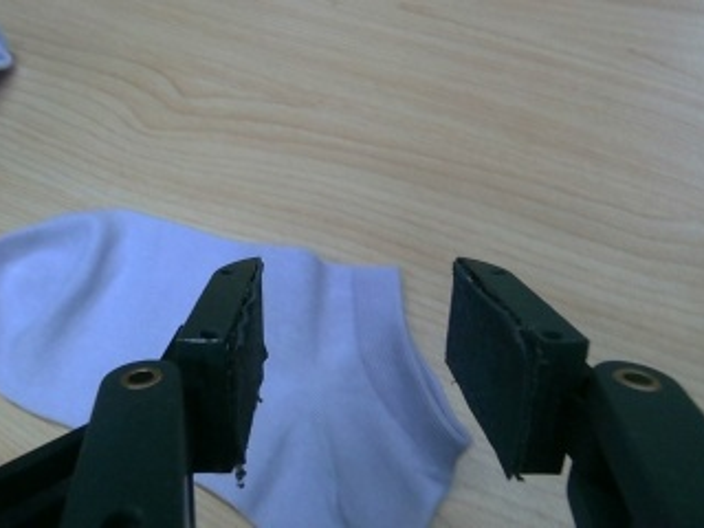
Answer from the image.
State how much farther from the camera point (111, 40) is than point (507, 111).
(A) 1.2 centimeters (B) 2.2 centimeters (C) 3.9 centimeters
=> (C)
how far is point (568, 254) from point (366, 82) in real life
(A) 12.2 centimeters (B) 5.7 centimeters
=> (A)
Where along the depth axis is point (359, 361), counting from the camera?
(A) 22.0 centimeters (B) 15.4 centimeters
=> (B)
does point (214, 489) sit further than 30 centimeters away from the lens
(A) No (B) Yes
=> (A)
